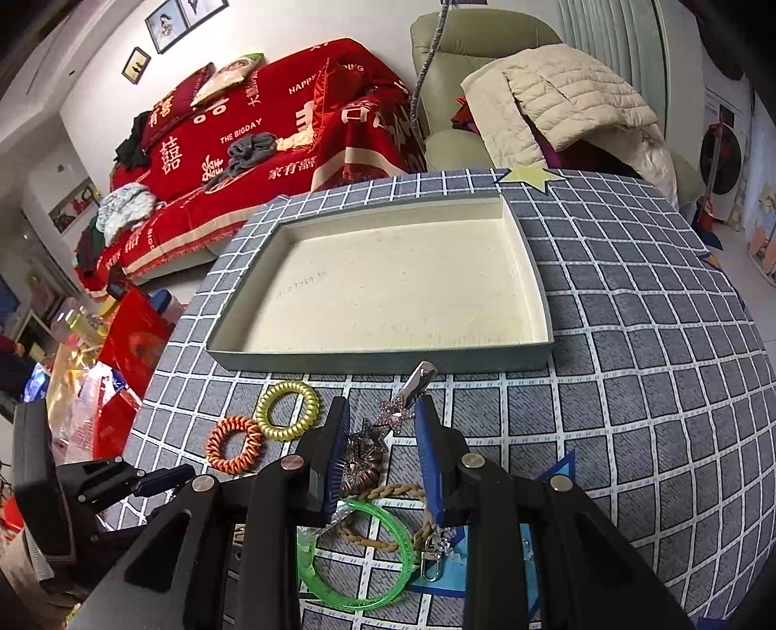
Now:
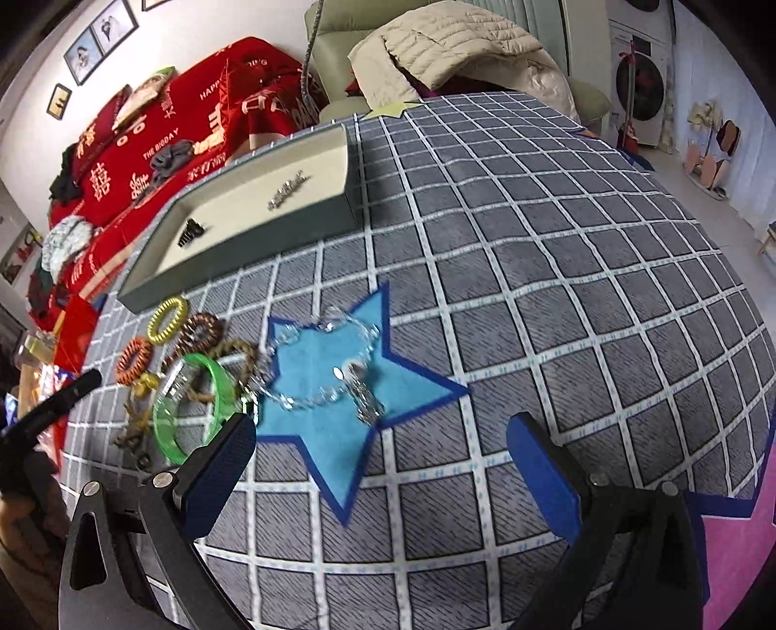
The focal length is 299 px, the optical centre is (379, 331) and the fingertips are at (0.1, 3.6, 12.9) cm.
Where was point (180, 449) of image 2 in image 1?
[324, 581]
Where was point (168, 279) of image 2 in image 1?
[288, 359]
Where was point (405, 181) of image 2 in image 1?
[581, 311]
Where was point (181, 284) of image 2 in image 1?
[305, 365]
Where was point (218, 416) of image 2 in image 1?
[404, 574]
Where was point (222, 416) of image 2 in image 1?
[407, 577]
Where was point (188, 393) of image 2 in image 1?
[338, 529]
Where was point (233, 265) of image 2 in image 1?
[387, 371]
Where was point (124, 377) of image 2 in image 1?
[224, 465]
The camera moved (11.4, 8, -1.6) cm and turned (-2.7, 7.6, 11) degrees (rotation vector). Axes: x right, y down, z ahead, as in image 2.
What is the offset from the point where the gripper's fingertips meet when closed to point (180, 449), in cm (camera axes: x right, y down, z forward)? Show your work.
Same point in image 1: (324, 581)
Lens distortion: too large to triangulate
Depth by eye ≈ 16.1 cm
Right of the camera ≈ -13.8 cm
Down from the camera ≈ 8.2 cm
From the fingertips = (right, down, depth) − fingertips = (-13.8, 8.2, 16.1) − (0.1, 3.6, 12.9) = (-13.9, 4.6, 3.2) cm
Between the fingers? no
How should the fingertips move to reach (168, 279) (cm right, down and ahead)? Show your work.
Same point in image 1: (288, 359)
Lens distortion: too large to triangulate
Depth by eye ≈ 23.7 cm
Right of the camera ≈ -20.8 cm
Down from the camera ≈ -5.1 cm
From the fingertips = (right, down, depth) − fingertips = (-20.8, -5.1, 23.7) − (0.1, 3.6, 12.9) = (-20.9, -8.7, 10.8) cm
Between the fingers? no
